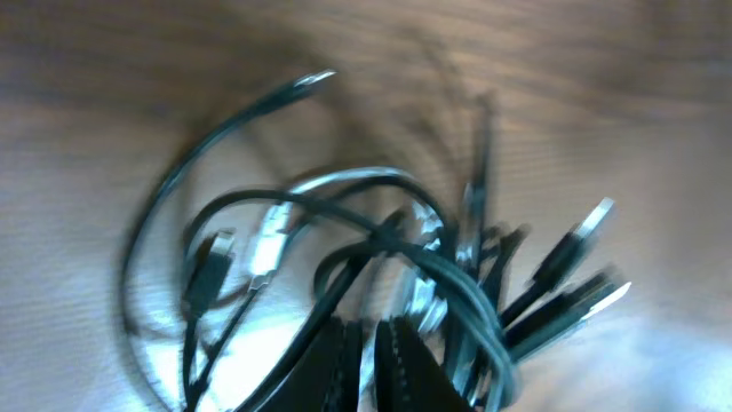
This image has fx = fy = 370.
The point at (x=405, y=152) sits 189mm from the camera.
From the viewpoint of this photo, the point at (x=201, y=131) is 146mm away.
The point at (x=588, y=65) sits 239mm from the camera.
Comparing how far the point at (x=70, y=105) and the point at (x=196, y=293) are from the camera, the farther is the point at (x=196, y=293).
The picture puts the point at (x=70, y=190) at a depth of 130mm.
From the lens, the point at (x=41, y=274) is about 131mm away.
